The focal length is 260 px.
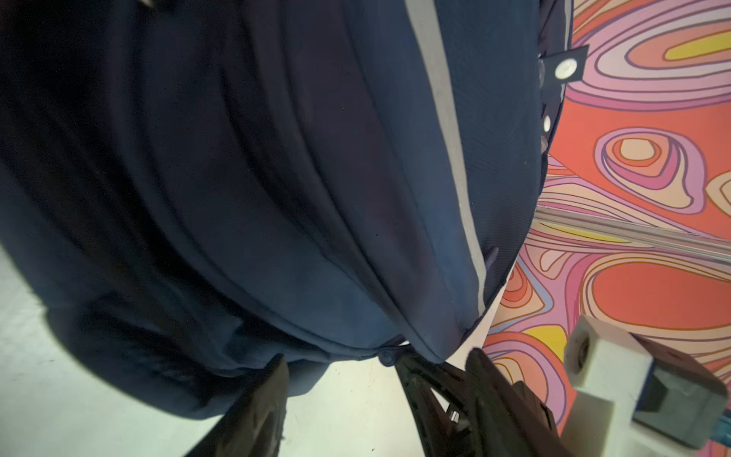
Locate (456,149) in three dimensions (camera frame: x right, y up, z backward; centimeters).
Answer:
(3.4, 2.7, -9.6)

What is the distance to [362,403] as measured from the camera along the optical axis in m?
0.312

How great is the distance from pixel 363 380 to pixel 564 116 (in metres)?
0.620

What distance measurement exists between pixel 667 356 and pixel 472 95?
0.147m

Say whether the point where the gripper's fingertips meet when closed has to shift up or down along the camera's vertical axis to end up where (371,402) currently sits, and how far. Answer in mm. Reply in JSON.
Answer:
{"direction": "down", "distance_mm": 161}

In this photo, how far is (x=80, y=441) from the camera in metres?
0.133

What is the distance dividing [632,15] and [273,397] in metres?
0.606

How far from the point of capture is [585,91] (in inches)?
18.88

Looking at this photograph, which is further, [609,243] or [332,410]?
[609,243]

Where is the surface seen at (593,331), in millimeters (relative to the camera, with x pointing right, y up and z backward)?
(119, -52, -133)

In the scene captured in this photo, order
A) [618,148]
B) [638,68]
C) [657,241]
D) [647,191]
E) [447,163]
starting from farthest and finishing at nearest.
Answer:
[657,241]
[647,191]
[618,148]
[638,68]
[447,163]

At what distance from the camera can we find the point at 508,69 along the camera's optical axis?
10.7 cm

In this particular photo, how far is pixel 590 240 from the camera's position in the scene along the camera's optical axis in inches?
28.57

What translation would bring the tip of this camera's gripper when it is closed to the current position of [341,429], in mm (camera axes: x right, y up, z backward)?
(-28, -166, -195)

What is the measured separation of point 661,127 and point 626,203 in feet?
0.773

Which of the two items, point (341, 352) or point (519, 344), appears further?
point (519, 344)

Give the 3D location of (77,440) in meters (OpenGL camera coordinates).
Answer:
(-0.150, -0.104, -0.132)

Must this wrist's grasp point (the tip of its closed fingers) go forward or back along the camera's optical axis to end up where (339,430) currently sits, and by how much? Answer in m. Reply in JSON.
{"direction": "forward", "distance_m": 0.192}

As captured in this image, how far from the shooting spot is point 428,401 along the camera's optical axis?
0.175 m

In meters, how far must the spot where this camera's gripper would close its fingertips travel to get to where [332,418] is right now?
0.233

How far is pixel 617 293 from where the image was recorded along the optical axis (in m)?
0.642

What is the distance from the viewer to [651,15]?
0.360m

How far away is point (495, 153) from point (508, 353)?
0.754 metres

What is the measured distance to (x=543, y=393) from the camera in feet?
2.035

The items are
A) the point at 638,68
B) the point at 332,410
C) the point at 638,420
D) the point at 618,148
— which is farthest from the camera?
the point at 618,148

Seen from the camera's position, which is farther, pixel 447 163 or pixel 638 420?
pixel 638 420
